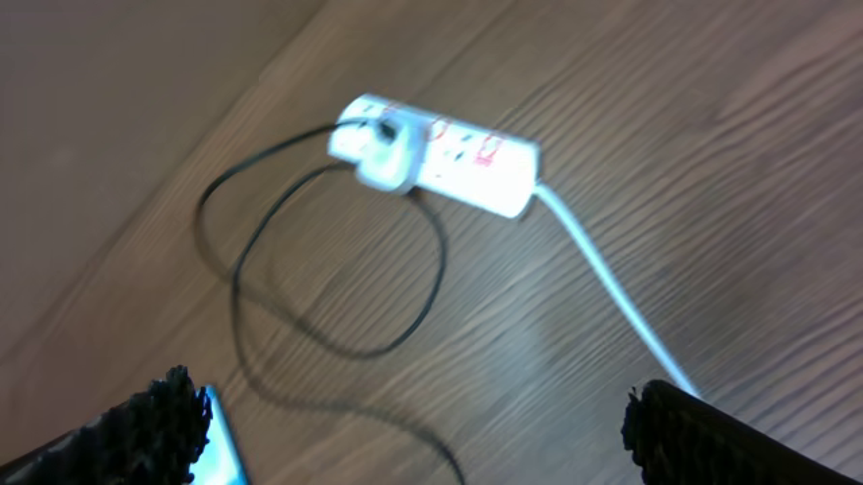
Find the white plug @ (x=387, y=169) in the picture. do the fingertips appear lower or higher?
Lower
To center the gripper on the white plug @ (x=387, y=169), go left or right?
Left
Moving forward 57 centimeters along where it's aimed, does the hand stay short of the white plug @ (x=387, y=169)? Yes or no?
No
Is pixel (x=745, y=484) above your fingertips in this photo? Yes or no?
No
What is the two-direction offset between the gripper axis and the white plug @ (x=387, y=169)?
Left: 3.7 centimeters; down: 3.1 centimeters
